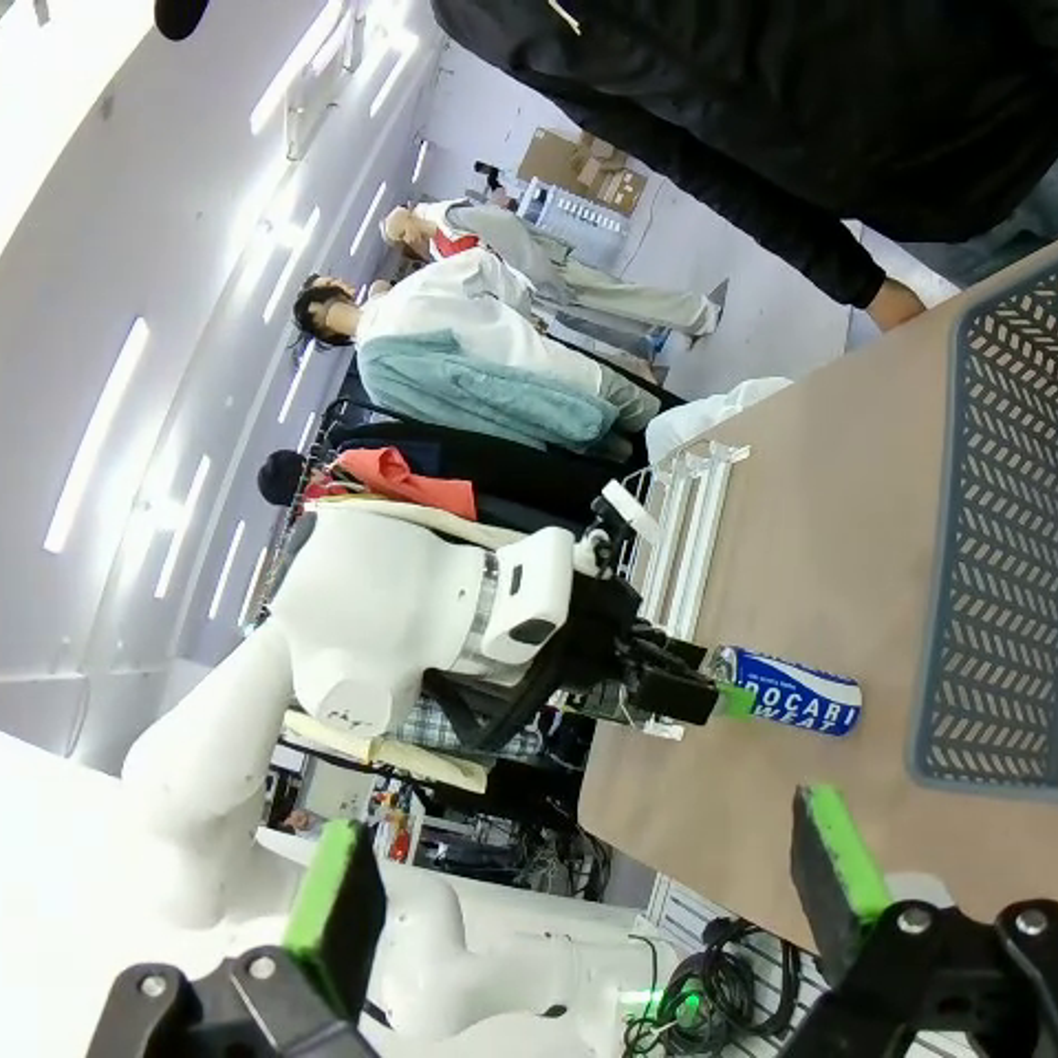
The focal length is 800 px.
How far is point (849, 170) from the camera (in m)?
0.675
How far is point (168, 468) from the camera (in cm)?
389.4
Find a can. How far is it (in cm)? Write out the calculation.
Position in the image: (794, 695)
Edge pixels: (776, 722), (792, 662)
Size in the image = √((792 - 776)² + (722 - 662)²) = 62 px
Real size ≈ 4.8 cm
Depth = focal length × real size / size in the image = 800 × 4.8 / 62 = 61.9 cm
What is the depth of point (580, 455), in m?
2.286
